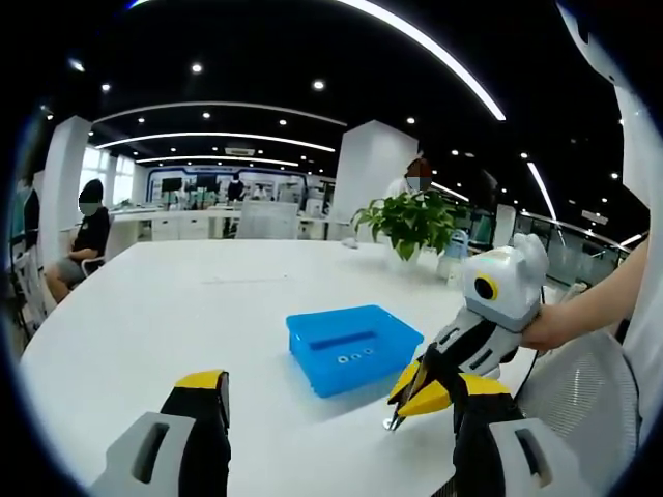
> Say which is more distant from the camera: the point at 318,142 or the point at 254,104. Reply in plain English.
The point at 318,142 is farther.
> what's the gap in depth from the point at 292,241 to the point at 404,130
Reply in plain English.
By about 76.3 inches.
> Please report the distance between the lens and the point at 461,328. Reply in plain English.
It's 7.7 inches away.
